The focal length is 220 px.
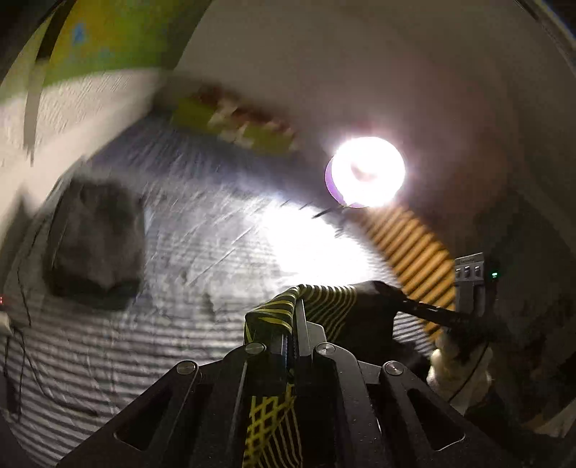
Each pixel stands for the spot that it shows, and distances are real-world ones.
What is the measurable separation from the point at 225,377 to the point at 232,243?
0.63 m

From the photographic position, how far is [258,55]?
122.9 centimetres

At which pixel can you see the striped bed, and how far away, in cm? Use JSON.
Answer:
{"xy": [151, 324], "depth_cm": 37.9}

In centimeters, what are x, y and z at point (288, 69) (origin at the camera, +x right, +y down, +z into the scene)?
(0.2, -137.5, 135.2)

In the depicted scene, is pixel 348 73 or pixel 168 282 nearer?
pixel 168 282

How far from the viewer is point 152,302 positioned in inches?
16.33

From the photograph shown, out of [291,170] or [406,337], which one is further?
[291,170]

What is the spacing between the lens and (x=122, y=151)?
747 millimetres

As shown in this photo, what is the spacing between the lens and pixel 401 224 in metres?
1.04

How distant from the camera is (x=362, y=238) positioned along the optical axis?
1122 mm

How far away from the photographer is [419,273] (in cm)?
92.1

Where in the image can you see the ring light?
(367, 171)

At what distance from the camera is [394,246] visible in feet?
3.47

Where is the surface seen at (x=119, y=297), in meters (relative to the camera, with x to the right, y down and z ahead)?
(-0.365, 0.116, 0.366)

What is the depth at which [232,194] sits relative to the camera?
0.87 m

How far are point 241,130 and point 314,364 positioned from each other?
1.50 m

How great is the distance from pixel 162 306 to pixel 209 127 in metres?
1.24

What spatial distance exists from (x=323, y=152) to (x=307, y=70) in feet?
2.39

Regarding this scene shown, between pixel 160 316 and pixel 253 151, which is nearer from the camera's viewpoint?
pixel 160 316
